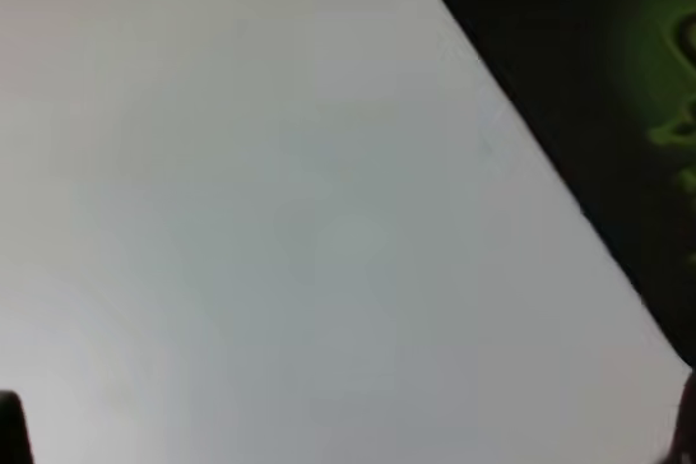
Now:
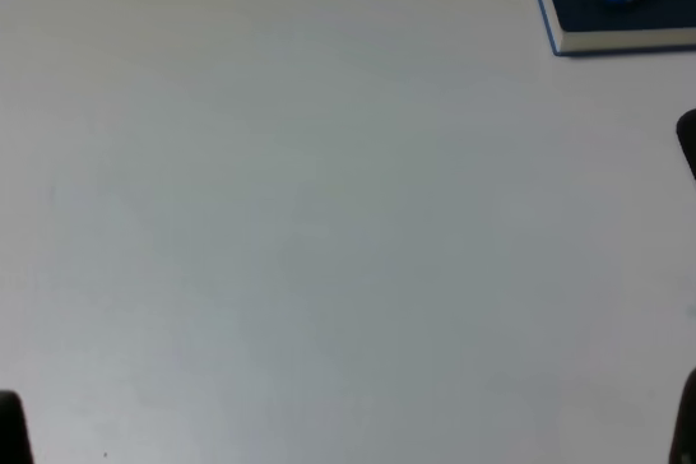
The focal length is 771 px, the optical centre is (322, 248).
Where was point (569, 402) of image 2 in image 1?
[406, 277]
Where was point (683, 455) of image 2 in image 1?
on the gripper
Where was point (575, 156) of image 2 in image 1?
[356, 29]
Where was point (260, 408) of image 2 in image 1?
[122, 382]
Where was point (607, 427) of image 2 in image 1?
[444, 289]
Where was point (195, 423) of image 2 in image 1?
[62, 419]
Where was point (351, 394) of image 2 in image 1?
[206, 338]
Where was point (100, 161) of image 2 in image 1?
out of view
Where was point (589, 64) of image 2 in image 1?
out of view
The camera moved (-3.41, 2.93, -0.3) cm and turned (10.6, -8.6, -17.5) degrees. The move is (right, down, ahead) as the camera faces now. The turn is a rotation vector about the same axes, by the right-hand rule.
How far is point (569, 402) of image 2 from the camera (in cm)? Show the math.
Match in image 1: (406, 277)
Lens distortion: small
Without the rotation = (406, 277) rotated by (-10.6, 8.6, 17.5) degrees = (493, 467)
Parallax in x = 493 - 569 = -76 px
Pixels from centre = 493 - 322 = 171 px
Depth = (focal length * move right - pixels from centre * move ahead) / parallax = (771 * (-3.41) - 171 * (-0.3)) / (-76) = (-2629.11 - (-51.3)) / (-76) = -2577.81 / (-76) = 33.9 cm
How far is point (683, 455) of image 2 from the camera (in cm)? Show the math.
Match in image 1: it moves with the camera, so can't triangulate
Depth ~ 11.5 cm
